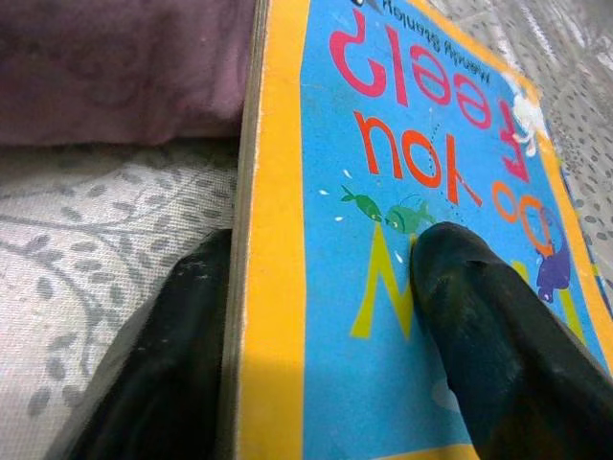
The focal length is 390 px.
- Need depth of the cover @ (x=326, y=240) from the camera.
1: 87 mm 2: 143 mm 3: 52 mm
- 1
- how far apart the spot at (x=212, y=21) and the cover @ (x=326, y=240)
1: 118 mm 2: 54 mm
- 2
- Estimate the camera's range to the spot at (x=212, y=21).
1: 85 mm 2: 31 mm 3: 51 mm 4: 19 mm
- 1
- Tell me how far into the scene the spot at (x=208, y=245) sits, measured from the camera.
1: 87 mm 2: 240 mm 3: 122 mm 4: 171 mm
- 1
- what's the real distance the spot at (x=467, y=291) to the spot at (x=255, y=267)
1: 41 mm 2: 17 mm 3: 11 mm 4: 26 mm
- 1
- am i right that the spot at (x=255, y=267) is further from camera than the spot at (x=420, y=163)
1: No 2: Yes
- 1
